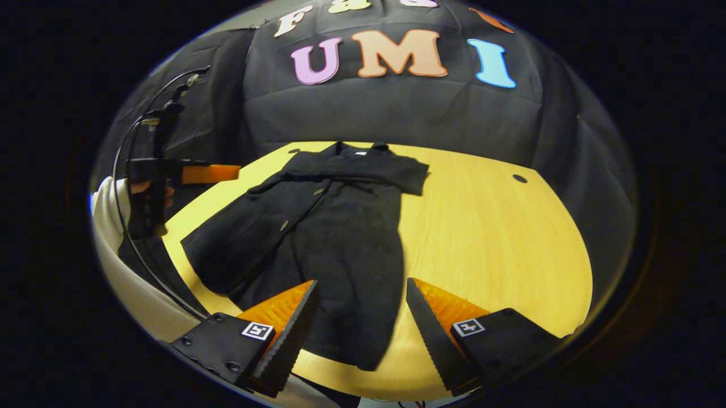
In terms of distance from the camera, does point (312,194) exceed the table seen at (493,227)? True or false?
True.
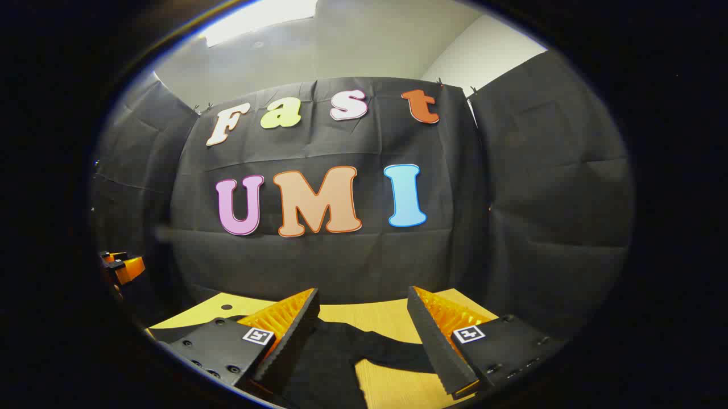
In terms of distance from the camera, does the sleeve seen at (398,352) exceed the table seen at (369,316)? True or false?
False.
